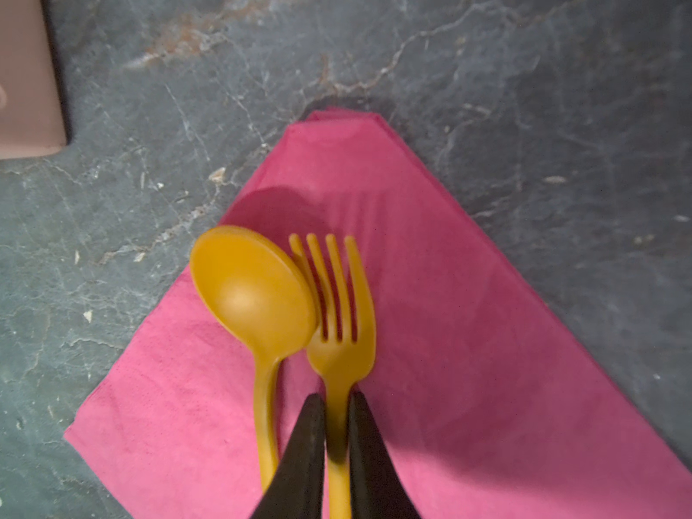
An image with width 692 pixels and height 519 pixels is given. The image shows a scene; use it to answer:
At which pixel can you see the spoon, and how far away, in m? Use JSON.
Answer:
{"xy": [252, 296], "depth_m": 0.085}

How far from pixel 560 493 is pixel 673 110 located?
0.321 ft

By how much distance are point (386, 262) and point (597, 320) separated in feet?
0.18

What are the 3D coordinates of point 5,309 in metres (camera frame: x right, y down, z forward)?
(-0.165, 0.023, 0.136)

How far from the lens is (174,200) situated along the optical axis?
10.0cm

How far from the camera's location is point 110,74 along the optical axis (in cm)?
9.4

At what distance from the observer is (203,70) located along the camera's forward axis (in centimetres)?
8.7

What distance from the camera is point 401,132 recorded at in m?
0.08

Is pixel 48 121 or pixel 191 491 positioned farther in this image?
pixel 191 491

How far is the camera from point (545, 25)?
0.220ft

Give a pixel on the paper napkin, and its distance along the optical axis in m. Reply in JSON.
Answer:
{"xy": [468, 359], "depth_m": 0.086}

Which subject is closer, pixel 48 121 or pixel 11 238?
pixel 48 121

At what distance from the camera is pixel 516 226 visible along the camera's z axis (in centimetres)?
7.8

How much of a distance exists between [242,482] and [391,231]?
112 millimetres

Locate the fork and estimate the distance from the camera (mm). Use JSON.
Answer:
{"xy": [340, 323], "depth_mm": 90}

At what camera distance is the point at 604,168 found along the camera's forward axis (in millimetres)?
71

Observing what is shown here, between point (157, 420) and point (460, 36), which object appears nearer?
point (460, 36)

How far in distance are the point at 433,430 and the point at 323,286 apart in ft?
0.18

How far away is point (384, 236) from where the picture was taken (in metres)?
0.08

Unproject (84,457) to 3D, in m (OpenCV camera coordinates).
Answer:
(-0.128, 0.091, 0.141)
